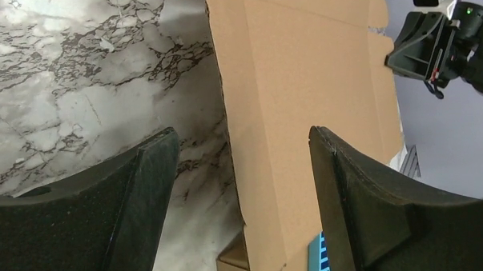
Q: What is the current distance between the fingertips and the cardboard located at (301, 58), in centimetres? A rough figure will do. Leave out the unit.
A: 13
